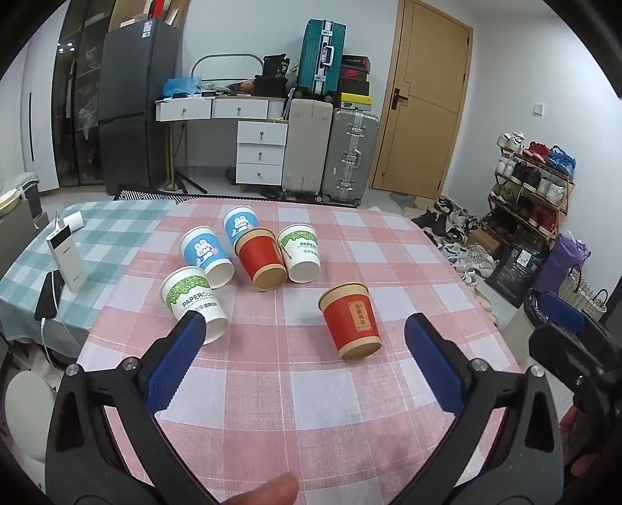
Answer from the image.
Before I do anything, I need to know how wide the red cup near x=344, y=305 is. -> 5.8 cm
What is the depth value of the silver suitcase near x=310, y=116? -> 149.8 cm
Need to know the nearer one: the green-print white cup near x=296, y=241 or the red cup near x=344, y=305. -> The red cup
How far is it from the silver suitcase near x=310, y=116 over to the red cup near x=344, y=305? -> 155.2 cm
